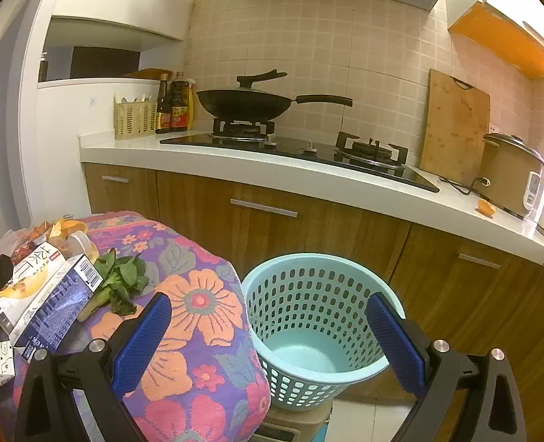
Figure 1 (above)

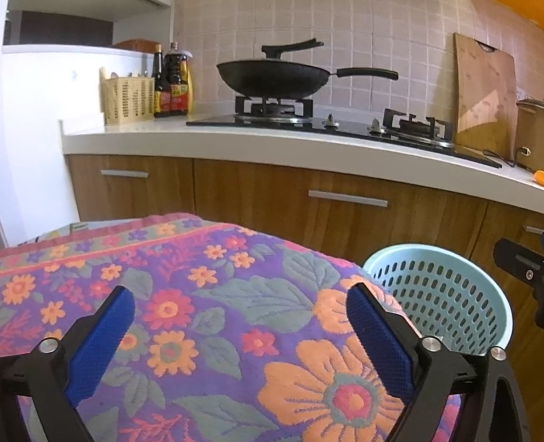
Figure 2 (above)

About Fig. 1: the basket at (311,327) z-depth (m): 0.508
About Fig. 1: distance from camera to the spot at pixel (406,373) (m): 0.062
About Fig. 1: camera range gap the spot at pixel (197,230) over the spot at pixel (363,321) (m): 0.156
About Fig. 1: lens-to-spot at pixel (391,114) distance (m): 0.796
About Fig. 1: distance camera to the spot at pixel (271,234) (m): 0.505
